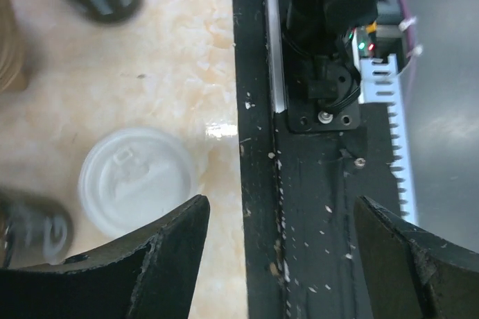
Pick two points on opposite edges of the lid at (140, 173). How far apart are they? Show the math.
Real size ≈ 9.6 cm
Edge pixels: (81, 203), (186, 150)
Apparent size = sqrt((186 - 81)^2 + (203 - 150)^2) = 118 px
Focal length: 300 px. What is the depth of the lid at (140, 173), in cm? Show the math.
Distance from the camera = focal length * real size / apparent size = 300 * 9.6 / 118 = 24.4 cm
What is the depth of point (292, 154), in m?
0.278
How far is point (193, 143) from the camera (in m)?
0.270
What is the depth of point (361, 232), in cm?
13.6
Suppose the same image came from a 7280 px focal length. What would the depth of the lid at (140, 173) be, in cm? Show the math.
Distance from the camera = focal length * real size / apparent size = 7280 * 9.6 / 118 = 592.3 cm
